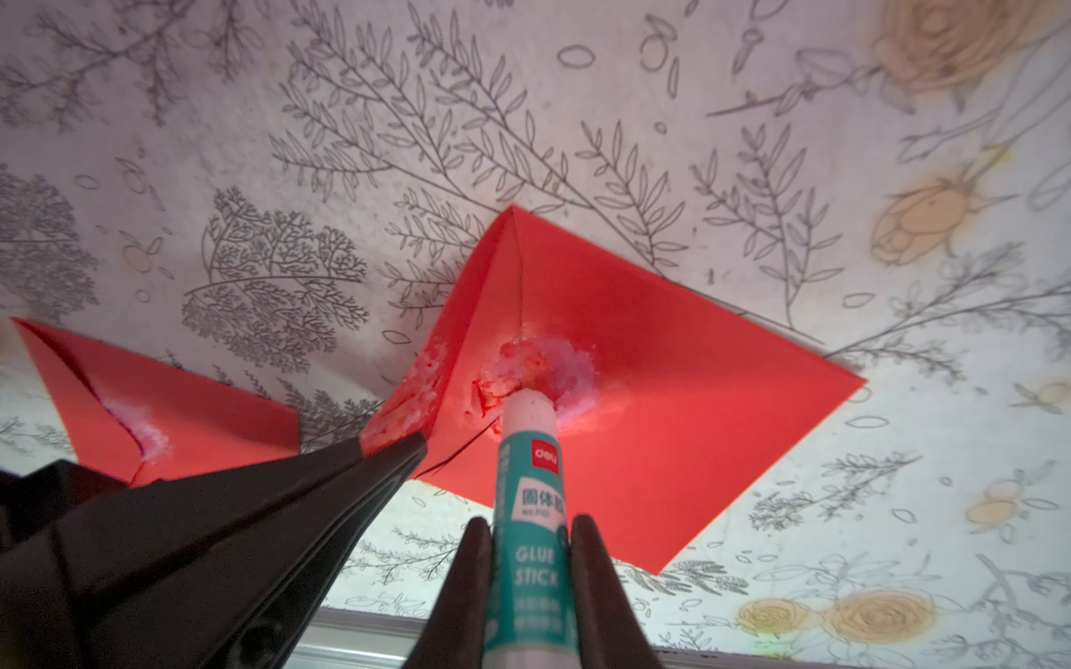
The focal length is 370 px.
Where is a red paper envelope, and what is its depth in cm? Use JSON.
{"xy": [686, 396], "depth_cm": 11.2}
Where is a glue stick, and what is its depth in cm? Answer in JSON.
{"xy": [530, 633], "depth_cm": 6.5}
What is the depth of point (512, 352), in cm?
10.8
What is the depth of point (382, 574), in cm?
19.4
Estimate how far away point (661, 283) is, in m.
0.098
